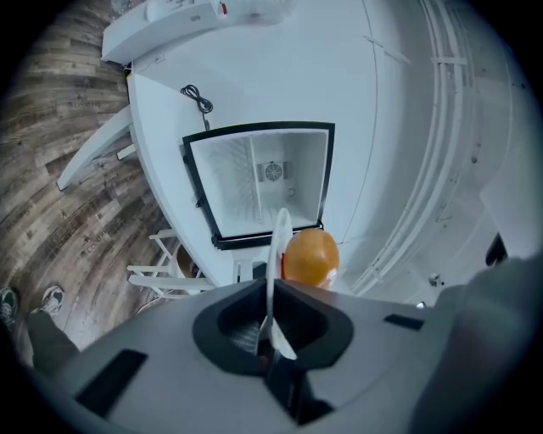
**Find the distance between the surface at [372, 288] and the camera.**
2002 millimetres

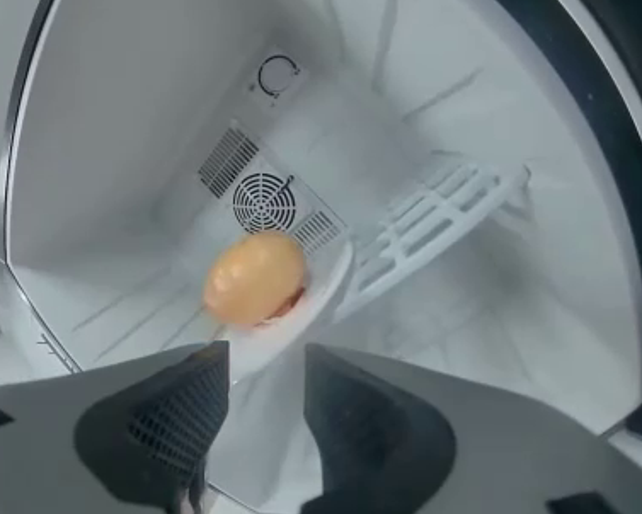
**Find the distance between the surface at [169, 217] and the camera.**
331 millimetres

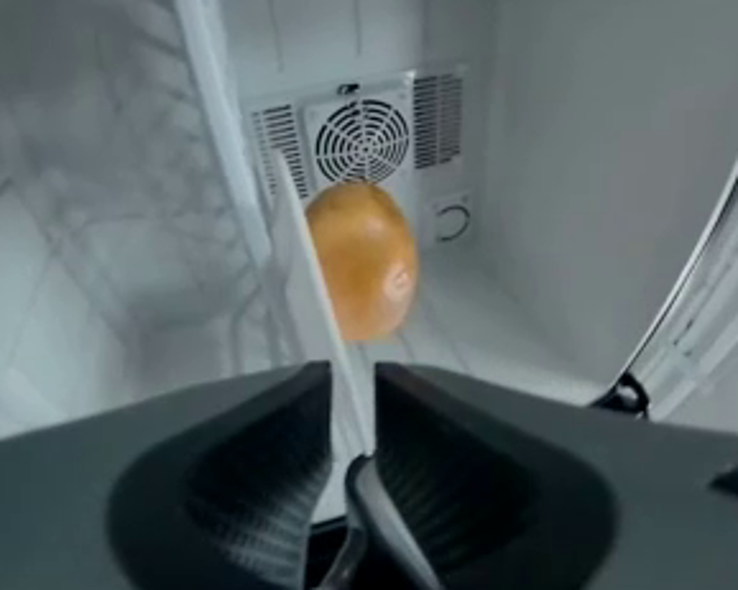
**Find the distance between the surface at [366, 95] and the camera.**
263 millimetres

